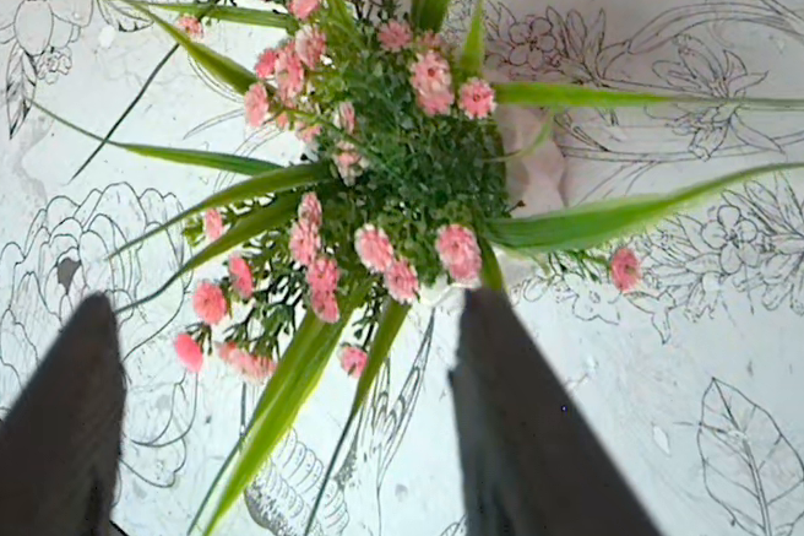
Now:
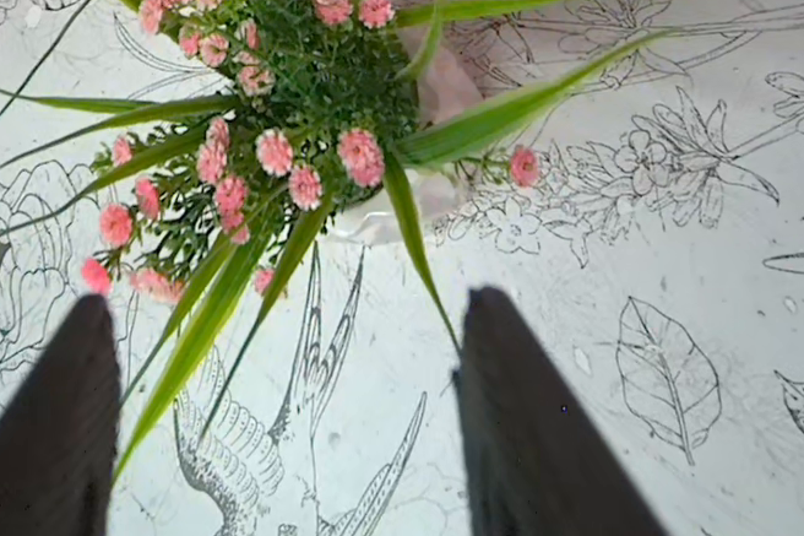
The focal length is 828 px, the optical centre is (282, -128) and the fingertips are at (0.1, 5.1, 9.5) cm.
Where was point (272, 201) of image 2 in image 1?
[363, 284]
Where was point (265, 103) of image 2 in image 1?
[359, 184]
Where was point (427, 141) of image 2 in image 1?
[521, 228]
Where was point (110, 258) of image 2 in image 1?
[202, 330]
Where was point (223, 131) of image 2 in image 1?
[315, 209]
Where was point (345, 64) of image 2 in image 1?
[440, 147]
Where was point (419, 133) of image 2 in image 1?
[511, 216]
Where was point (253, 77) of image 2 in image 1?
[350, 162]
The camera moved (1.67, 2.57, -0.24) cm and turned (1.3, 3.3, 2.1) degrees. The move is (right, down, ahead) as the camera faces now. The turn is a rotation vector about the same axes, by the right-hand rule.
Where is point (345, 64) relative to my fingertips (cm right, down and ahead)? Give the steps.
Same point in image 1: (440, 147)
Lens distortion: small
Without the rotation = (440, 147) rotated by (-1.3, -3.3, -2.1) degrees = (402, 160)
Parallax in y = 160 − 64 = 96 px
Pixels from centre = 160 − (-128) = 288 px
Depth = (focal length × move down − pixels from centre × move ahead) / parallax = (828 × 2.57 − 288 × (-0.24)) / 96 = (2127.96 − (-69.12)) / 96 = 2197.08 / 96 = 22.9 cm
Right of the camera ≈ 1.7 cm
Down from the camera ≈ 5.0 cm
From the fingertips = (right, down, depth) − fingertips = (1.7, 5.0, 22.9) − (0.1, 5.1, 9.5) = (1.6, -0.1, 13.4) cm
Would closing now pinch that exact spot? no
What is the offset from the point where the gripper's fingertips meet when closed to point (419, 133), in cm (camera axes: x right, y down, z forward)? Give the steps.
Same point in image 1: (511, 216)
Lens distortion: small
Without the rotation = (511, 216) rotated by (-1.3, -3.3, -2.1) degrees = (475, 225)
Parallax in y = 225 − 133 = 92 px
Pixels from centre = 225 − (-128) = 353 px
Depth = (focal length × move down − pixels from centre × move ahead) / parallax = (828 × 2.57 − 353 × (-0.24)) / 92 = (2127.96 − (-84.72)) / 92 = 2212.68 / 92 = 24.1 cm
Right of the camera ≈ 4.0 cm
Down from the camera ≈ 7.1 cm
From the fingertips = (right, down, depth) − fingertips = (4.0, 7.1, 24.1) − (0.1, 5.1, 9.5) = (3.9, 2.0, 14.6) cm
Would closing now pinch that exact spot? no
